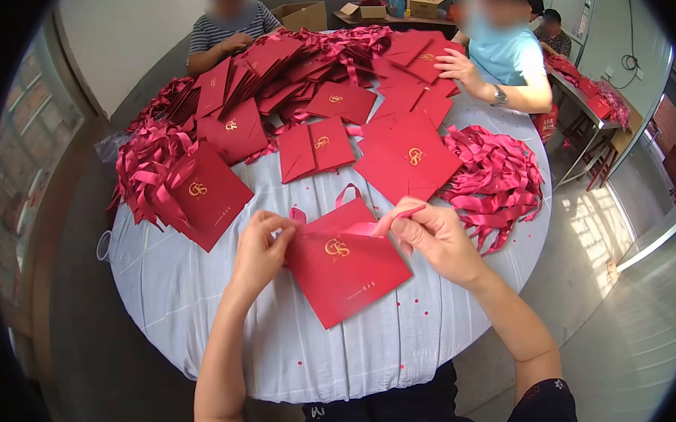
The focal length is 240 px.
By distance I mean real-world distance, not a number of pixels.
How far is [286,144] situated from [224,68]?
10.86 inches

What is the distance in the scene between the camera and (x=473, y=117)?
483 mm

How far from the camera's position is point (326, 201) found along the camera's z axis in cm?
40.0

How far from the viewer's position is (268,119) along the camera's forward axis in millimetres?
542

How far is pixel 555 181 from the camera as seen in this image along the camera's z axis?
3.609ft

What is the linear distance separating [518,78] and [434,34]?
0.354 metres

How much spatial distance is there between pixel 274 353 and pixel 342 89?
0.585 meters

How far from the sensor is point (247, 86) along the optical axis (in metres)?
0.463

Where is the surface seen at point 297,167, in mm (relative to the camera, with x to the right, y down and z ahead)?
(-74, -80, 426)

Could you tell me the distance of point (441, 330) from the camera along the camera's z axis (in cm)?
26.8

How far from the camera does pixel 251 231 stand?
27.2 centimetres

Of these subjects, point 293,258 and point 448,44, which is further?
point 448,44

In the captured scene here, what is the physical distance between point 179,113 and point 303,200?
0.533 metres

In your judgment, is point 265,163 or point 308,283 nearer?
point 308,283

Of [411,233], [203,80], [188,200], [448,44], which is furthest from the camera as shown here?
[203,80]

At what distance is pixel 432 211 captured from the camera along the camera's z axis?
211mm

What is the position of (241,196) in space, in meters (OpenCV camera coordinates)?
(-0.179, -0.028, 0.412)

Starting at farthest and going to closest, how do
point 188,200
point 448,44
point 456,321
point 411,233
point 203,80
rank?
point 203,80, point 448,44, point 188,200, point 456,321, point 411,233

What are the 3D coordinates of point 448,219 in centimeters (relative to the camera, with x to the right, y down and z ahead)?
(10.3, 0.8, 20.5)

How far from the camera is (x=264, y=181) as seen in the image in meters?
0.439

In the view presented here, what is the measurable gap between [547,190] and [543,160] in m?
0.103

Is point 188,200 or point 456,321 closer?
point 456,321

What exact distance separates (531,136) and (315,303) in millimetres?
634
